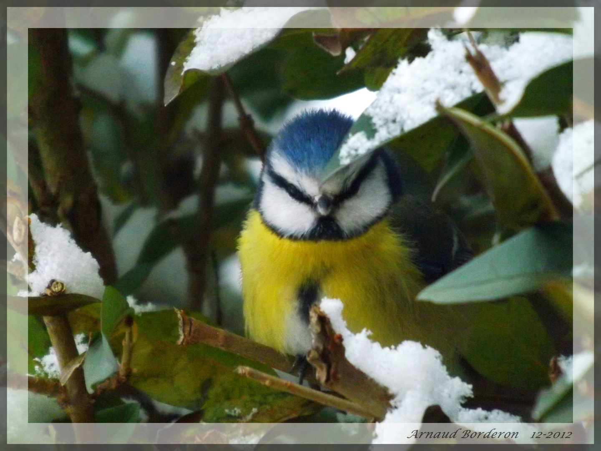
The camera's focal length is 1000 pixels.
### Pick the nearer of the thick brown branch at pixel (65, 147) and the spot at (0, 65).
The spot at (0, 65).

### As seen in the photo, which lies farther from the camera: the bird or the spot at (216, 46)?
The bird is more distant.

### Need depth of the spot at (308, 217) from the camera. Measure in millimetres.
Roughly 247 mm from the viewpoint.

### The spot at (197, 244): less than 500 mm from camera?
yes

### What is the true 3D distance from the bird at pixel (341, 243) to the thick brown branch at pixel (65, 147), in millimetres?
Just about 71 mm.

